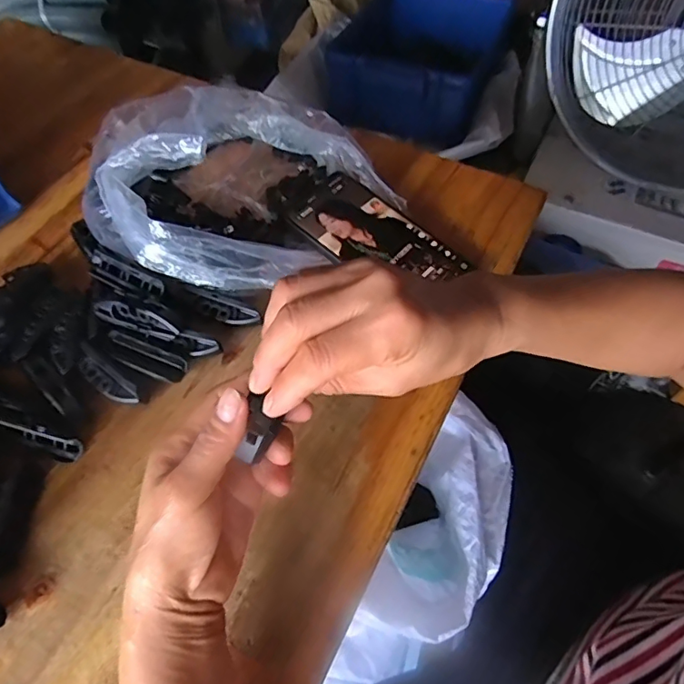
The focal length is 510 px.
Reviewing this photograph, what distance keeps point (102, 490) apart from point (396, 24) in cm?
107.0

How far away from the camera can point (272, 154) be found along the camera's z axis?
52.5 cm

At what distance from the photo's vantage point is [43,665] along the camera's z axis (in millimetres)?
290

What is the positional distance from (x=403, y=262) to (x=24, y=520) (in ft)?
1.067

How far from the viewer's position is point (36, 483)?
342mm

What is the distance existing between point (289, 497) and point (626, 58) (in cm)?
80.8

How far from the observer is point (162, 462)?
0.851ft

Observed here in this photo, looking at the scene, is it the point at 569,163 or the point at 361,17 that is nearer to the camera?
the point at 569,163

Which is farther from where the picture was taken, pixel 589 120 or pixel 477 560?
pixel 589 120

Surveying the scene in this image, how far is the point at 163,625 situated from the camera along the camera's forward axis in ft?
0.767

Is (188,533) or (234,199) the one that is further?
(234,199)

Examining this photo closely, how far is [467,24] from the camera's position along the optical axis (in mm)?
1045

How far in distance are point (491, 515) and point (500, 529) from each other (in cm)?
1.5

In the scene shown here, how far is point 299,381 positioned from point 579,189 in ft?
2.565

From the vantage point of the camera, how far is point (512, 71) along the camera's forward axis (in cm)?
105.5

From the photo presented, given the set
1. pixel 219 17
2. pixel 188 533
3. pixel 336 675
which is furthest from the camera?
pixel 219 17

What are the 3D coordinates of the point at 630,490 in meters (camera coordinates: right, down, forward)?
(0.590, 0.305, 1.035)

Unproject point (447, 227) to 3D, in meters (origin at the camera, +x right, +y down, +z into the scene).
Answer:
(0.096, -0.104, 0.465)

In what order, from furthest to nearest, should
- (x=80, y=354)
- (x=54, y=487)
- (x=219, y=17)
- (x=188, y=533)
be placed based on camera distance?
(x=219, y=17) > (x=80, y=354) > (x=54, y=487) > (x=188, y=533)

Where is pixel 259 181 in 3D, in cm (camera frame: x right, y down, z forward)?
(-8.2, -15.9, 51.0)

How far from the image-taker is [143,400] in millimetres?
371

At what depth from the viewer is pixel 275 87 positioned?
3.034 feet

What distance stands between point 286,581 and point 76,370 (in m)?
0.214
